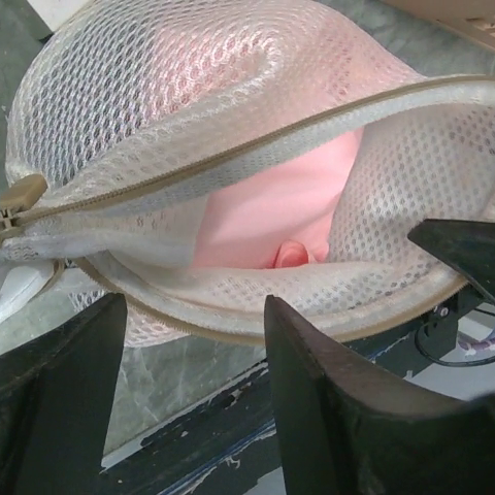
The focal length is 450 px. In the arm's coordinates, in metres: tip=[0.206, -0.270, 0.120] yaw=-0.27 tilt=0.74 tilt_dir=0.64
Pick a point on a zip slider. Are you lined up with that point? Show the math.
Zip slider: at (19, 196)
Going straight down, the gripper lands at: (172, 284)
Gap right in the image ≈ -0.049 m
Gap up in the image ≈ 0.038 m
Image right, in the arm's axes = (cos(yaw), sin(yaw)) = (cos(-0.27), sin(-0.27)) = (0.964, -0.267)
Image up, in the arm's axes = (-sin(yaw), cos(yaw)) = (0.267, 0.964)
Move = gap right × image right + gap up × image up = -0.049 × (0.964, -0.267) + 0.038 × (0.267, 0.964) = (-0.037, 0.050) m
Target = tip + move = (0.206, -0.270) + (-0.037, 0.050) = (0.169, -0.220) m
Distance to move = √((-0.037)² + 0.050²) = 0.062 m
Lined up (within 0.02 m)? 0.062 ≥ 0.02, so no
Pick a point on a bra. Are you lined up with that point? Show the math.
Bra: at (282, 206)
Going straight down, the gripper lands at: (172, 284)
Gap right in the image ≈ 0.063 m
Gap up in the image ≈ 0.019 m
Image right, in the arm's axes = (cos(yaw), sin(yaw)) = (cos(-0.27), sin(-0.27)) = (0.964, -0.267)
Image up, in the arm's axes = (-sin(yaw), cos(yaw)) = (0.267, 0.964)
Move = gap right × image right + gap up × image up = 0.063 × (0.964, -0.267) + 0.019 × (0.267, 0.964) = (0.066, 0.001) m
Target = tip + move = (0.206, -0.270) + (0.066, 0.001) = (0.272, -0.269) m
Distance to move = √(0.066² + 0.001²) = 0.066 m
Lined up (within 0.02 m)? 0.066 ≥ 0.02, so no
